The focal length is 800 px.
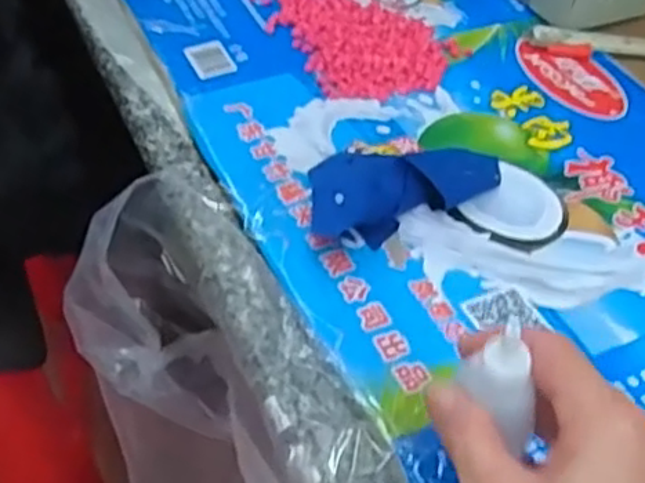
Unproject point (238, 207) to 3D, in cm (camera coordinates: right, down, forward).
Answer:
(-4.8, -1.9, 45.2)

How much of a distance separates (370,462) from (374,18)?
1.067 ft

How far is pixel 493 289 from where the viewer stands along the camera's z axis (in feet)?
1.375

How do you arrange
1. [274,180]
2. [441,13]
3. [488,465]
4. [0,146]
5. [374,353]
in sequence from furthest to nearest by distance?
[0,146], [441,13], [274,180], [374,353], [488,465]

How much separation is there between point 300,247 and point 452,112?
0.497 ft

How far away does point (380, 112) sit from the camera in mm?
506

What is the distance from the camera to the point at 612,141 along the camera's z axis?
502 mm

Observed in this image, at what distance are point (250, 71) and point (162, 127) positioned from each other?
0.072 meters

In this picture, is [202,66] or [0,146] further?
[0,146]

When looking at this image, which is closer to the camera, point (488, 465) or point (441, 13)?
point (488, 465)

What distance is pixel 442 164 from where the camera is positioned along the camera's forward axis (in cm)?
44.2

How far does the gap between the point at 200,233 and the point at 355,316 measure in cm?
10.2

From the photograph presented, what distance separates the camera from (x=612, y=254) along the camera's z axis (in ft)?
1.451

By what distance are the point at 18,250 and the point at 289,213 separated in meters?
0.373

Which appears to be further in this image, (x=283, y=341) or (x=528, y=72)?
(x=528, y=72)

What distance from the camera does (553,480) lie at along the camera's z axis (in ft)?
0.784

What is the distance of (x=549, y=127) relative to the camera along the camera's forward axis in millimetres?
509

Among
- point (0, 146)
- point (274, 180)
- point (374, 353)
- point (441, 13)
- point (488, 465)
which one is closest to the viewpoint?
point (488, 465)

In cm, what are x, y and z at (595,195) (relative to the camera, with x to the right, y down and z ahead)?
(15.9, -2.7, 47.3)

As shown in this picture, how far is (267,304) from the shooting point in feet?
1.346

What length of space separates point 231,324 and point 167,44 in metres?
0.233

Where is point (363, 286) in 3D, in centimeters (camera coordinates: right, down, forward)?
(2.1, 2.3, 41.2)

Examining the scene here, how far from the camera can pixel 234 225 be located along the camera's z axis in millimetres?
444
